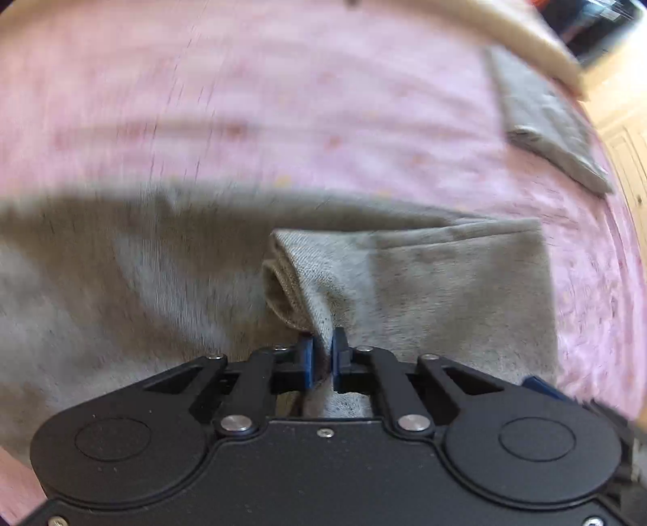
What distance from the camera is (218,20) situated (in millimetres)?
297

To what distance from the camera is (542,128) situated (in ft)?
1.306

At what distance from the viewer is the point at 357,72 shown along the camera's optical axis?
0.328 meters

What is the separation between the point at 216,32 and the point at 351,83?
0.195m

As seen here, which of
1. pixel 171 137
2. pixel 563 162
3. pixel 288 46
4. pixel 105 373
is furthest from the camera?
pixel 563 162

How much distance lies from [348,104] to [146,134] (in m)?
0.215

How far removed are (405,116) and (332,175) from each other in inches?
5.82

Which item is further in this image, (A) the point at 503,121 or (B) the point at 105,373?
(A) the point at 503,121

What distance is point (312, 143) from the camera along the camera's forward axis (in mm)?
270

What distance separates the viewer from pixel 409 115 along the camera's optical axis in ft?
1.072

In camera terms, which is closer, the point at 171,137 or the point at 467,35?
the point at 171,137

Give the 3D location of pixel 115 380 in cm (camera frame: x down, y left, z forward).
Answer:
(7.3, 13.5, 14.9)

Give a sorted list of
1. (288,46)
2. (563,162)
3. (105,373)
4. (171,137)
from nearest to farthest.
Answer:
(105,373) < (171,137) < (288,46) < (563,162)

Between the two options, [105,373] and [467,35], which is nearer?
[105,373]

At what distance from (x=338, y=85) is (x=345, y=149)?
103 mm

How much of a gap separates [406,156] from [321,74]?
0.144m

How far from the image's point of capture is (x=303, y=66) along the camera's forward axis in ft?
0.999

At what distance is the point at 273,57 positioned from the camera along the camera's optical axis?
29.6cm

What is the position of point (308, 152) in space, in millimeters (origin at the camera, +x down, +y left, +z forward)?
(-105, 17, 265)

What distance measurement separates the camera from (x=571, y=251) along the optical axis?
1.215 ft

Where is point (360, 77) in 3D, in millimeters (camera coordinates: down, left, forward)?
(-238, -43, 326)

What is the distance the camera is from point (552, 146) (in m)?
0.389

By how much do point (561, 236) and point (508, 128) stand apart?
188 mm
